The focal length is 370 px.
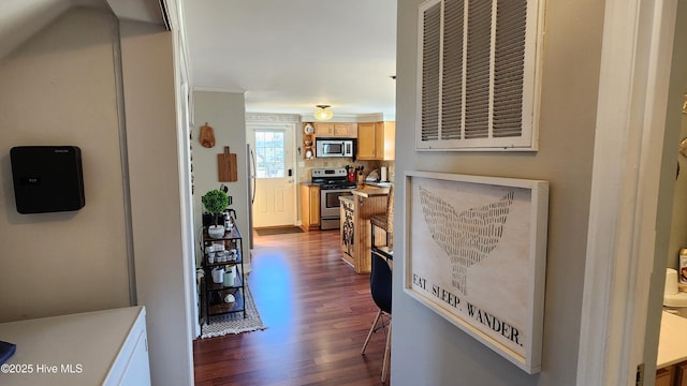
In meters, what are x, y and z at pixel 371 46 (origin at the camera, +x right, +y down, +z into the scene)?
(0.20, -1.00, 2.56)

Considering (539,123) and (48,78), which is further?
(48,78)

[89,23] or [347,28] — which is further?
[347,28]

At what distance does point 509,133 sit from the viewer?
100 cm

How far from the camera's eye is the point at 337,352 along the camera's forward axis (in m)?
2.85

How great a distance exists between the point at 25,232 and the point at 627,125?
170cm

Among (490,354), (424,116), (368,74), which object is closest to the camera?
(490,354)

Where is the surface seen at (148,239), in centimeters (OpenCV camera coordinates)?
(-69, 17, 132)

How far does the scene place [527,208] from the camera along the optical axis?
3.07 feet

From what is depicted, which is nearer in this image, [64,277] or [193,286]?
[64,277]

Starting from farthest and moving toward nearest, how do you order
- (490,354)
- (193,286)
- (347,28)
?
(193,286) → (347,28) → (490,354)

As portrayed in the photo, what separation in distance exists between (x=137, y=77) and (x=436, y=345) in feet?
4.67

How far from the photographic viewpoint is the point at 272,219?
7.53m

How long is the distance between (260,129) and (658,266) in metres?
6.98

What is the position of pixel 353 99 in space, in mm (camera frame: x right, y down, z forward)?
(142, -1310, 5203)

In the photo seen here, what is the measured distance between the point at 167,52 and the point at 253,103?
4.66 meters

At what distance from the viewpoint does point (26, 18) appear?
1.07 meters

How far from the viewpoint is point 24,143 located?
1.19 m

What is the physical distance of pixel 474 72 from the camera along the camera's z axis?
43.3 inches

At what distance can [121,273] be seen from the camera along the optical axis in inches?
52.2

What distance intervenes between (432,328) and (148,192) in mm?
1147

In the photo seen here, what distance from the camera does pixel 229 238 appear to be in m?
3.34

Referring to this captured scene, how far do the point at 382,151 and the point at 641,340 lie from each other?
6.52 m
